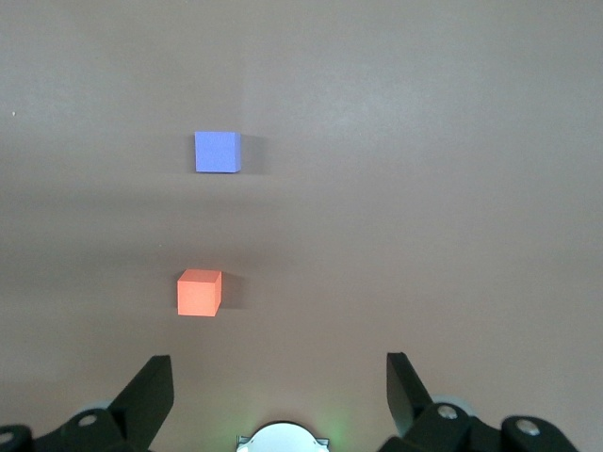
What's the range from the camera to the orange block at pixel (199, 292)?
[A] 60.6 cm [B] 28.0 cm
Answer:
A
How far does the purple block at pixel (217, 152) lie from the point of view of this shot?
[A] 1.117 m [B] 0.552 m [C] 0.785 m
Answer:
B
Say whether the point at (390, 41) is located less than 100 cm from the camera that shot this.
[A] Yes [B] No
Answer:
A
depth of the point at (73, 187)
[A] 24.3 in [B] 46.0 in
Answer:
A
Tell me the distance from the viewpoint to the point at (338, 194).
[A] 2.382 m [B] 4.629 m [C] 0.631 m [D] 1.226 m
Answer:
C
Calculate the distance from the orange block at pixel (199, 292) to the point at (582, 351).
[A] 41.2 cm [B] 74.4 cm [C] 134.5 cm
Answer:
B
